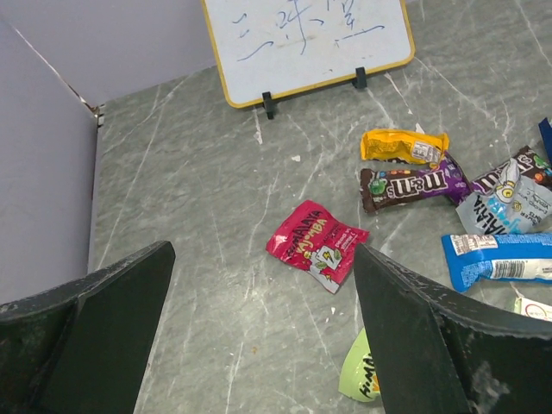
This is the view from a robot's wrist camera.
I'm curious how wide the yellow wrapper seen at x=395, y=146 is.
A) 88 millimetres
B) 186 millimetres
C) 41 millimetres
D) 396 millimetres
C) 41 millimetres
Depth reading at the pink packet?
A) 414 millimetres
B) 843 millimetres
A) 414 millimetres
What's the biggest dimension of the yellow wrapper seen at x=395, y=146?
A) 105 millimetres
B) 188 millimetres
A) 105 millimetres
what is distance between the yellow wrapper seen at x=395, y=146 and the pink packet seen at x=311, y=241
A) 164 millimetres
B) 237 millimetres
A) 164 millimetres
